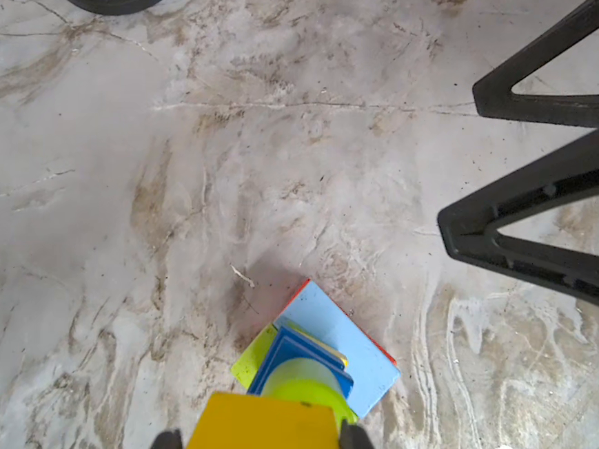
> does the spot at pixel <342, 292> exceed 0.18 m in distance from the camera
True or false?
true
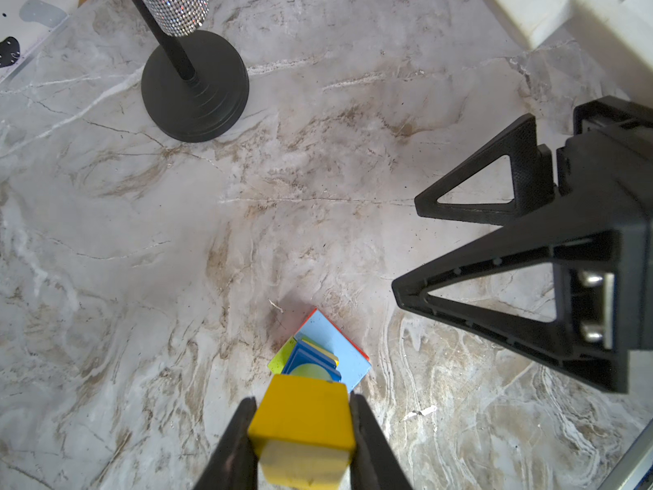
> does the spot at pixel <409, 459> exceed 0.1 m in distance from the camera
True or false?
true
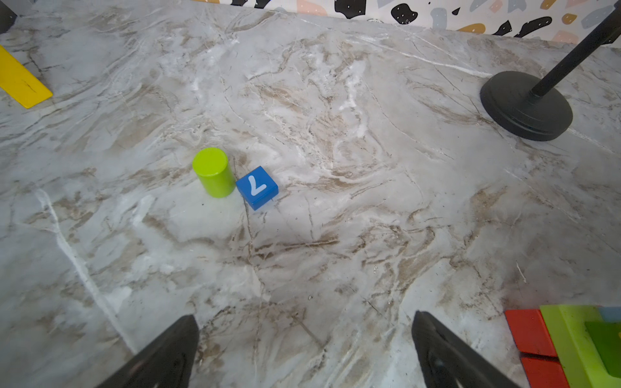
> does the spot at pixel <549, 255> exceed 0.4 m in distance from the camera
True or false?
false
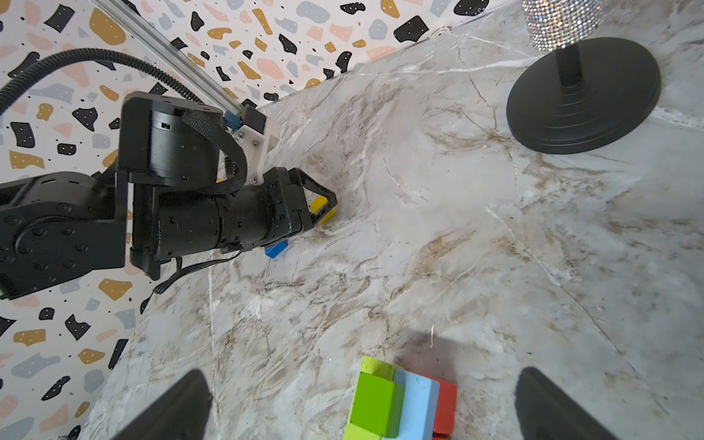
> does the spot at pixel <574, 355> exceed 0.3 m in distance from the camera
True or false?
false
